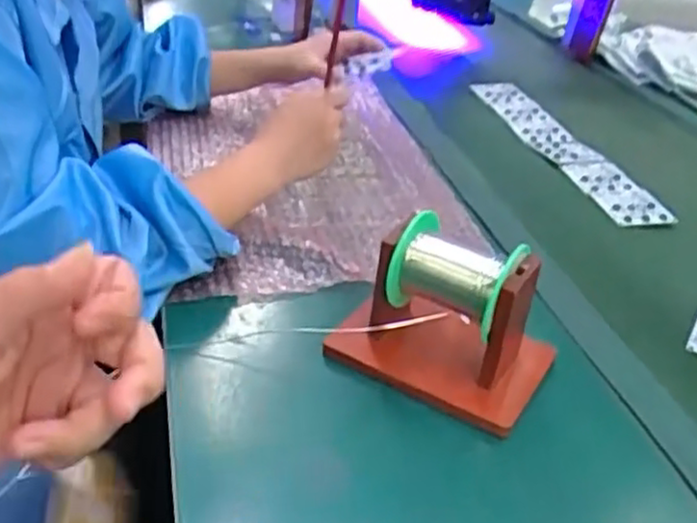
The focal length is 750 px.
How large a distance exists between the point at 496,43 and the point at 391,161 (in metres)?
0.565

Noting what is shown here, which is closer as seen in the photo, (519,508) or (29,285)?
(29,285)

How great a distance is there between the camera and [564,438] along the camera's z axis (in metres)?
0.458

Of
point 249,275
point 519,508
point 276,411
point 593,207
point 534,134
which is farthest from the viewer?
point 534,134

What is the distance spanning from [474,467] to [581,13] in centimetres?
109.0

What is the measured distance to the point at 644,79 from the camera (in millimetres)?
1241

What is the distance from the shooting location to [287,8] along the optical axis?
1297 millimetres

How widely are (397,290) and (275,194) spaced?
21.6cm

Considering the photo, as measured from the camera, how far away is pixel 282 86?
87.7 cm

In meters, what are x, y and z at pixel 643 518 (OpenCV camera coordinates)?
(0.165, 0.144, 0.417)

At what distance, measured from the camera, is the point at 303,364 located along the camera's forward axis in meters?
0.497

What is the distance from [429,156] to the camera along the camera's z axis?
81.9 cm

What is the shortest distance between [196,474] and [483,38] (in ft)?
3.457

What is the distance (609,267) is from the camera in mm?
663

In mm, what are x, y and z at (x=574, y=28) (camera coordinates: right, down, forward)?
(405, -419, 1339)

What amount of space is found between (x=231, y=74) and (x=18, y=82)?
391 mm

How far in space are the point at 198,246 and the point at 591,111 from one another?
699mm

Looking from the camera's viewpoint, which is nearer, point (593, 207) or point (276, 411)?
point (276, 411)

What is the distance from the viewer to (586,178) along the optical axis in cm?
83.9

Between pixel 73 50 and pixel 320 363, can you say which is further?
pixel 73 50

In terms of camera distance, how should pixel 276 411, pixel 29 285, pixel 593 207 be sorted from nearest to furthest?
pixel 29 285 < pixel 276 411 < pixel 593 207

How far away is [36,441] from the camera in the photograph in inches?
10.84

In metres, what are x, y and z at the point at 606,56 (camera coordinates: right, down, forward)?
(0.463, -0.369, 1.339)
